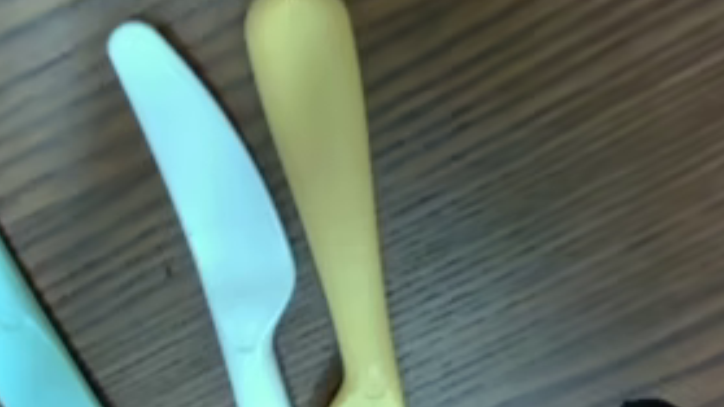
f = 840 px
From where the picture was taken, the point at (374, 34) is about 7.2 inches away.
From the lens, the point at (691, 141) is about 8.0 inches away.
Measured in 3D, the distance from the point at (374, 34) to the point at (704, 302) is 4.0 inches.
The camera is separated from the point at (699, 403) by 8.9 inches.
